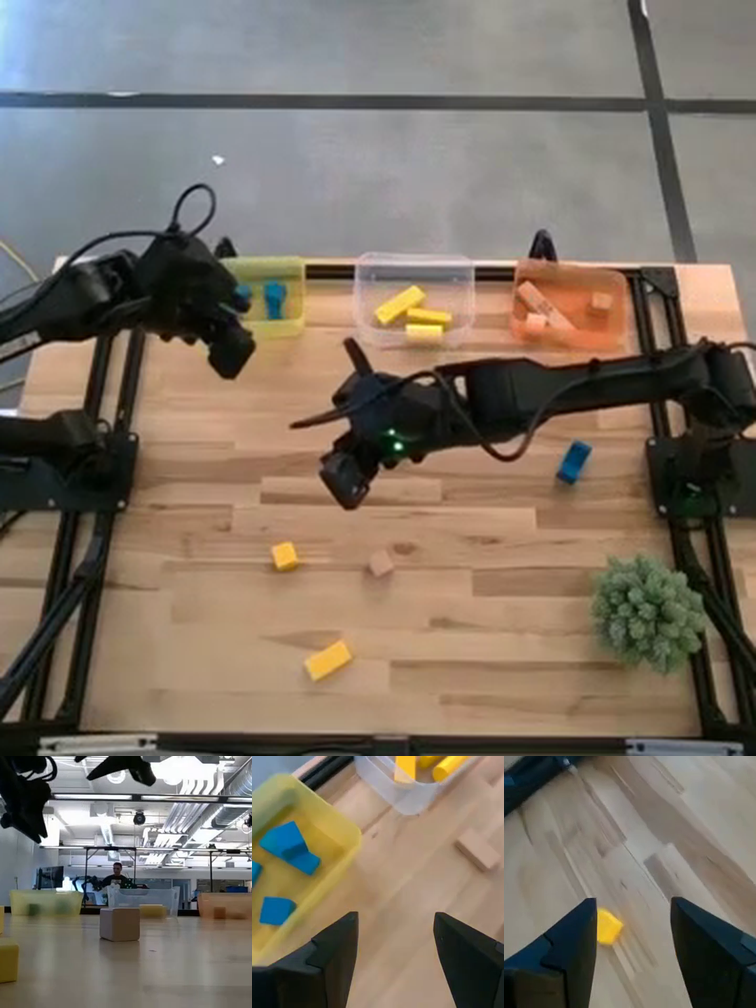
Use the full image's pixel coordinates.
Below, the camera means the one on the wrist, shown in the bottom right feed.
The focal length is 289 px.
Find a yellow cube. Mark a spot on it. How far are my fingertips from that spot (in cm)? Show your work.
Where the fingertips would meet: pixel (636, 909), depth ≈ 10.9 cm
Yellow cube: pixel (609, 927), depth ≈ 33.7 cm
Forward = object depth − fingertip depth = 33.7 − 10.9 = 22.8 cm
Right of the fingertips ≈ -1.0 cm
Down from the fingertips ≈ 6.1 cm
Straight-line distance = √(forward² + right² + down²) = √(22.8² + (-1.0)² + 6.1²) = 23.6 cm
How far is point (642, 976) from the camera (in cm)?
32.7
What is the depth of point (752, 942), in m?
0.069
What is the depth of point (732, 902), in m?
0.315
